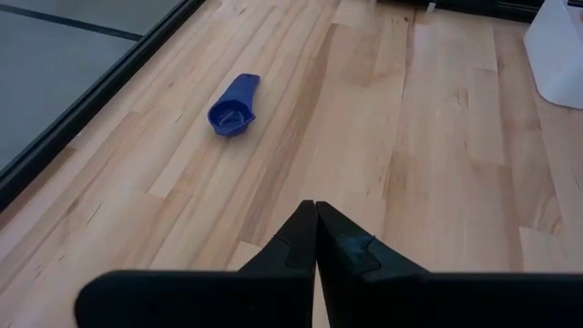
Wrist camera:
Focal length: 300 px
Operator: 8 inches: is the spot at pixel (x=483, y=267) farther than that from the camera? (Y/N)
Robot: Y.
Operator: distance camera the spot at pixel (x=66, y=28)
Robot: Roughly 78.1 inches from the viewpoint.
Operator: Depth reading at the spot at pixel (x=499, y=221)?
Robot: Maybe 12.3 inches.
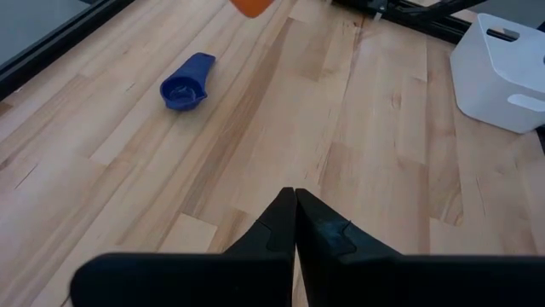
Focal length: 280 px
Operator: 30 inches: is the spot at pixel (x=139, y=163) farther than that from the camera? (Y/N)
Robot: N.
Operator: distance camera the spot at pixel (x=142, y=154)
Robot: Roughly 12.4 inches from the viewpoint.
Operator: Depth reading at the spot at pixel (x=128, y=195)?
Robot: Maybe 11.3 inches.
